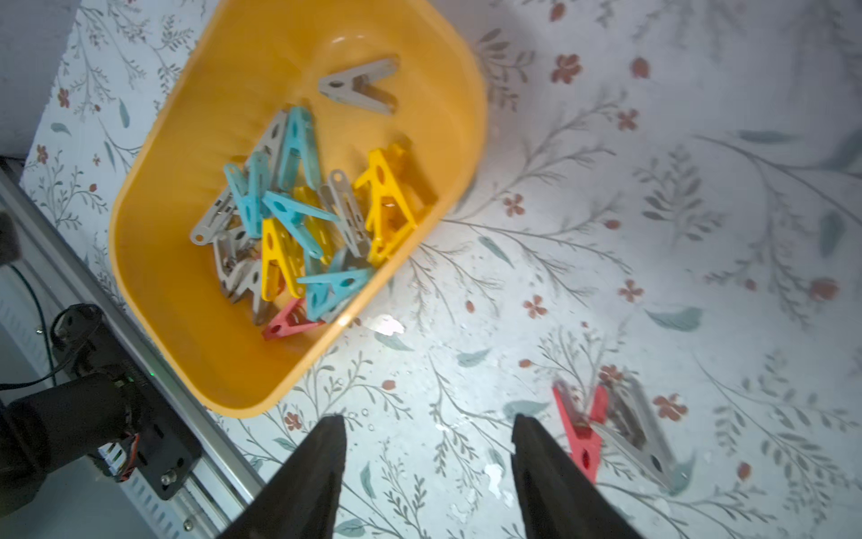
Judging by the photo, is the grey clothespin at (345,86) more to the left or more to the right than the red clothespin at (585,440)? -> left
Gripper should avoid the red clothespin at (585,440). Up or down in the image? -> up
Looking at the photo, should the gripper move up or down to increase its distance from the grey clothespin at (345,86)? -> down
